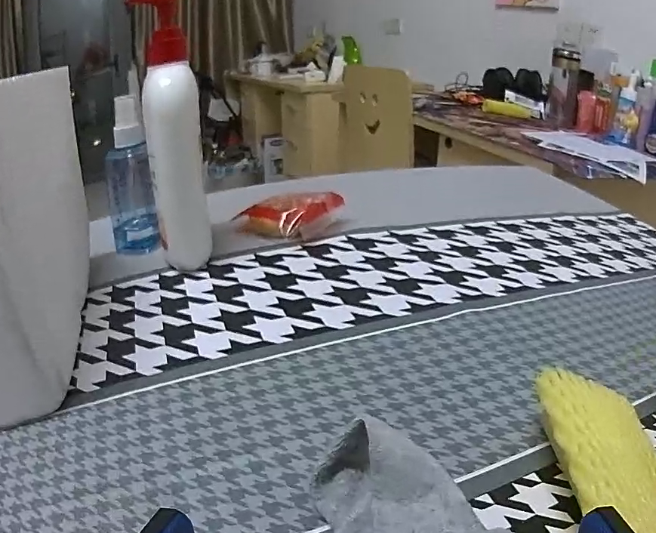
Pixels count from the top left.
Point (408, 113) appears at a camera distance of 1.02 m.
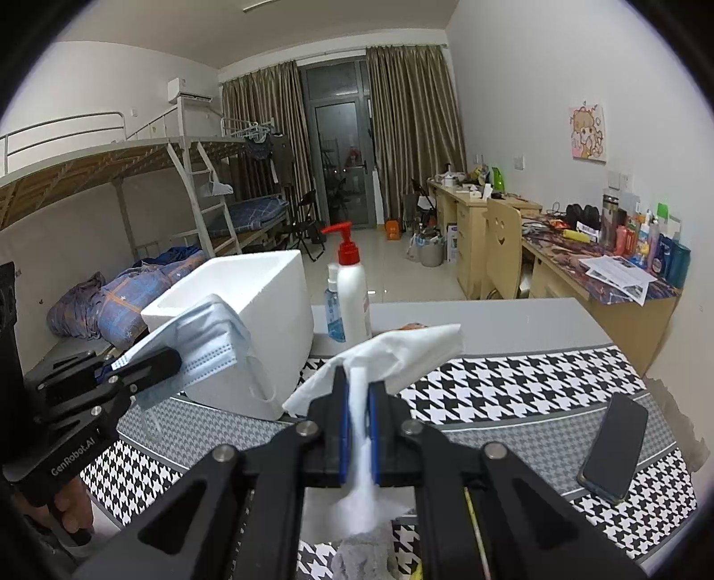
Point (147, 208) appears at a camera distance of 2.07 m.
